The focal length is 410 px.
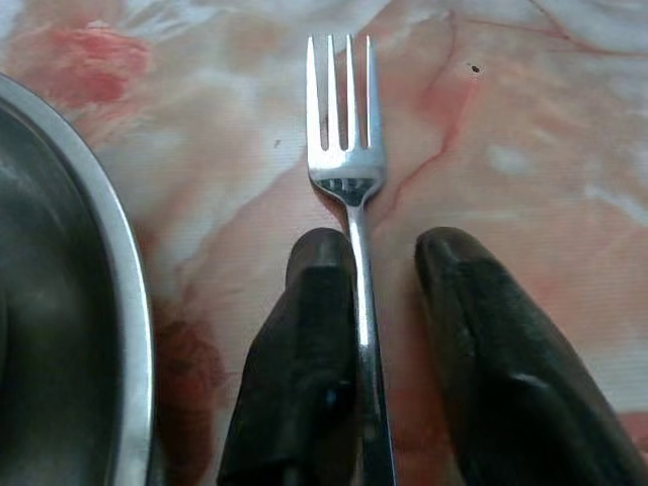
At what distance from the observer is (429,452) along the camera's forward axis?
8.1cm

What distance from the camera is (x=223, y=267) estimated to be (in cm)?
10.9

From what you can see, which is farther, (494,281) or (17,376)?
(17,376)

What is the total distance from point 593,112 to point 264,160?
0.362ft

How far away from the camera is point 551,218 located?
117 millimetres

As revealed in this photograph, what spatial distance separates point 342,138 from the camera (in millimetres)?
128

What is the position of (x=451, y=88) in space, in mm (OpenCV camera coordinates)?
(46, -52, 141)

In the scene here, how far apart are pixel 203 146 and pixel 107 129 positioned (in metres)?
0.034

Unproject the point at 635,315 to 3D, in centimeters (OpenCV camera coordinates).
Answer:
(8.1, 2.0, 10.2)

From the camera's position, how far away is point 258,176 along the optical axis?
122mm

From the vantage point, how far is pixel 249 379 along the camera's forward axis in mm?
61

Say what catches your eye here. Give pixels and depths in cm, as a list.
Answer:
- steel fork (349, 151): 12.7 cm

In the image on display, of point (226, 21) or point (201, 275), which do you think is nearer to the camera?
point (201, 275)

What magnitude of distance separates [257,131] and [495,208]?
7.7 centimetres

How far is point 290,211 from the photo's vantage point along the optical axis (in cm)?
11.8

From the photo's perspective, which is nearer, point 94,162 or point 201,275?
point 94,162

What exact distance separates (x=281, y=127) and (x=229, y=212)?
35 mm

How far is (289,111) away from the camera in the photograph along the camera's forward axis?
0.134m
